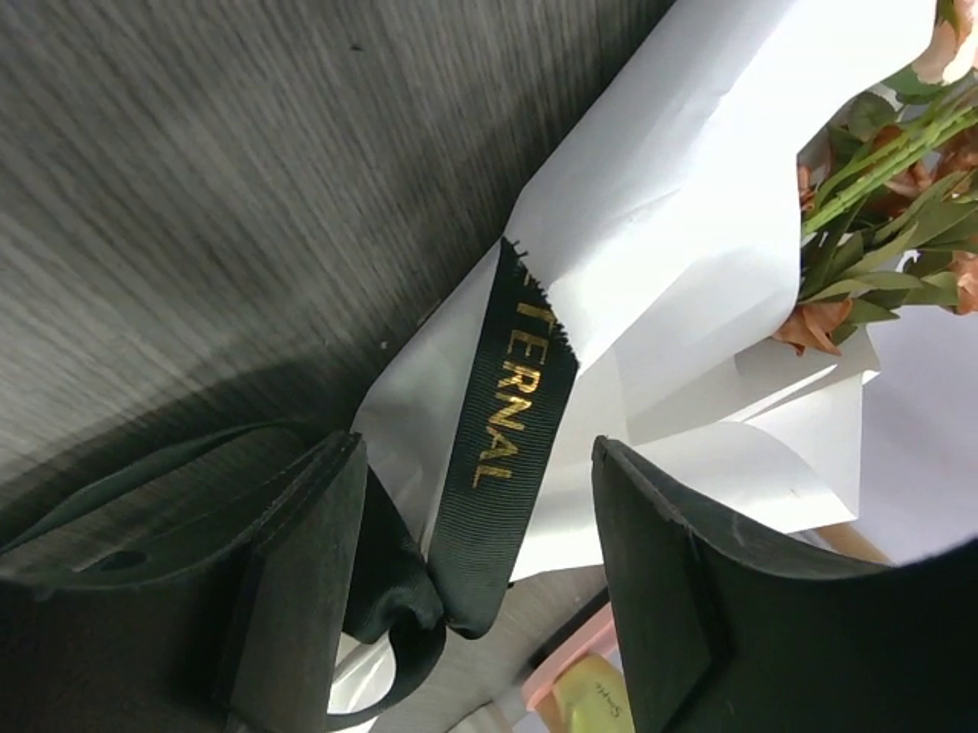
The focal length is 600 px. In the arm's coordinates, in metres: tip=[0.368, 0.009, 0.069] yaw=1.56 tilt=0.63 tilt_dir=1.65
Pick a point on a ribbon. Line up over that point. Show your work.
Ribbon: pixel (511, 414)
Spot straight below the gripper: (468, 434)
Gap right in the picture ≈ 0.011 m
Gap up in the picture ≈ 0.003 m
Picture right, in the arm's axes = (cos(yaw), sin(yaw)) = (cos(1.56), sin(1.56)) = (0.011, 1.000)
Picture up, in the arm's axes = (-sin(yaw), cos(yaw)) = (-1.000, 0.011)
Move = gap right · picture right + gap up · picture up = 0.011 · (0.011, 1.000) + 0.003 · (-1.000, 0.011) = (-0.003, 0.011) m
New position = tip + move = (0.368, 0.009) + (-0.003, 0.011) = (0.365, 0.020) m
Distance to move = √((-0.003)² + 0.011²) = 0.011 m
Lined up before the move (within 0.02 m)? 0.011 < 0.02, so yes
